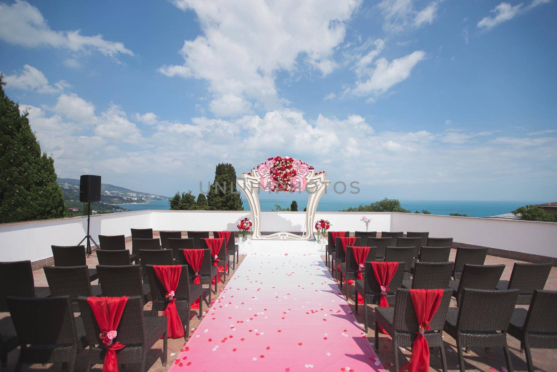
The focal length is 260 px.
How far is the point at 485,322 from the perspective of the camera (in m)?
2.25

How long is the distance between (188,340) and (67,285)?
4.75 feet

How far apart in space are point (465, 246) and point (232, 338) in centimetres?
906

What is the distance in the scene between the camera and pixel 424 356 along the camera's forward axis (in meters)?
2.18

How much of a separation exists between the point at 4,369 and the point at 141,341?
1.32 m

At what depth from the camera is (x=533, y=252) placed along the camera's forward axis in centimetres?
720

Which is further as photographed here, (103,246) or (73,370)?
(103,246)

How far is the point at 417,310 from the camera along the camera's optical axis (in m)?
2.20

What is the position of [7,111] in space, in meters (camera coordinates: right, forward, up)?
(-8.31, 7.97, 2.30)

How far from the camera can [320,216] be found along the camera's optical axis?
11703 millimetres

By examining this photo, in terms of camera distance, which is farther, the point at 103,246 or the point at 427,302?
the point at 103,246

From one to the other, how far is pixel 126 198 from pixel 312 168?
70.8 ft

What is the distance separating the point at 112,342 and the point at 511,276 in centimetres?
392

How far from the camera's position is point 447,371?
2260 millimetres

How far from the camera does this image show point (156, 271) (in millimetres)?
2889

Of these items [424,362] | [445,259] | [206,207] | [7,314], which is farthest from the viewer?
[206,207]

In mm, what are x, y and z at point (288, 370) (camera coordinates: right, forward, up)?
(93, 2348, -1660)

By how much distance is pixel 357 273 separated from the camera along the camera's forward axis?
13.8 ft

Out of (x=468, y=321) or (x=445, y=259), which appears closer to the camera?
(x=468, y=321)

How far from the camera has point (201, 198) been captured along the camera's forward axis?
2419 centimetres

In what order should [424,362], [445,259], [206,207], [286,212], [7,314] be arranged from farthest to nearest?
[206,207], [286,212], [445,259], [7,314], [424,362]

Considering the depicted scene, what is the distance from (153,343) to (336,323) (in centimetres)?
213

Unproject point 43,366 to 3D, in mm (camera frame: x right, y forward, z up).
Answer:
(-2195, 2426, -1683)
